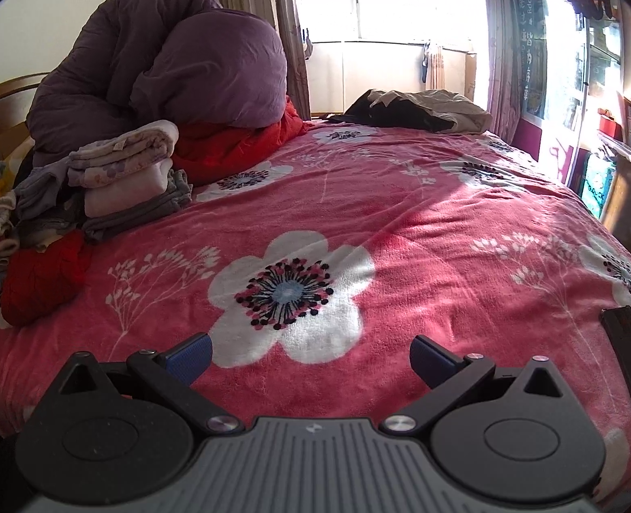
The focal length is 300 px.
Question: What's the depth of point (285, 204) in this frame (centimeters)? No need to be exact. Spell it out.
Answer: Fifty-four centimetres.

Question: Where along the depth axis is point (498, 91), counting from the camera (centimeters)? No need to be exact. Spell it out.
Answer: One hundred sixty-six centimetres.

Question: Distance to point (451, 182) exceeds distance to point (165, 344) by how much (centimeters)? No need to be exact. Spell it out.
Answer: Twenty-nine centimetres.

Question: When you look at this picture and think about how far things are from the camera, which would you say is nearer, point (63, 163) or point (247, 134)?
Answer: Point (63, 163).

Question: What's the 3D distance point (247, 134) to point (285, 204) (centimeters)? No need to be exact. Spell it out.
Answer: Thirty-four centimetres.

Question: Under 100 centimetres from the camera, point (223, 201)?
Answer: Yes.

